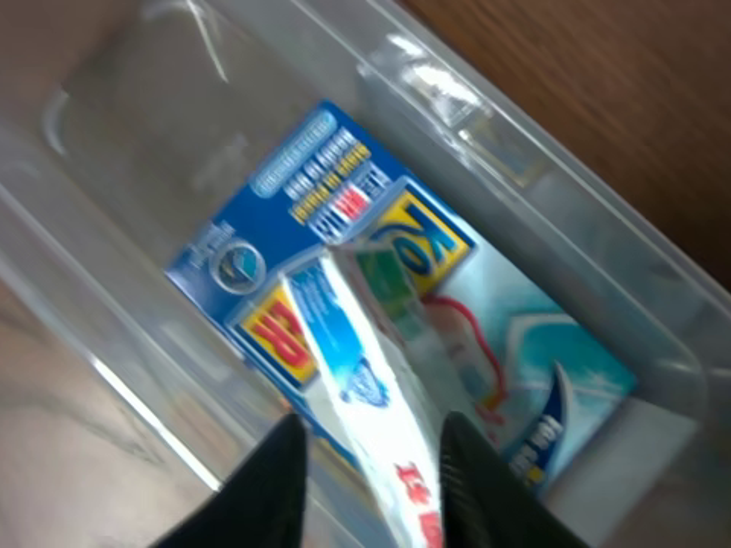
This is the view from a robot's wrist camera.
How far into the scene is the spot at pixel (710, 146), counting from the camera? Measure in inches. 9.3 inches
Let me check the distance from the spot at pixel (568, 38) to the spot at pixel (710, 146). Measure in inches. 3.4 inches
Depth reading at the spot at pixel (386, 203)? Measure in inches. 8.0 inches
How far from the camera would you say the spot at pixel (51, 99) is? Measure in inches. 9.7 inches
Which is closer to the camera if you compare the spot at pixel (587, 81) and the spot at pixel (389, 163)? the spot at pixel (389, 163)
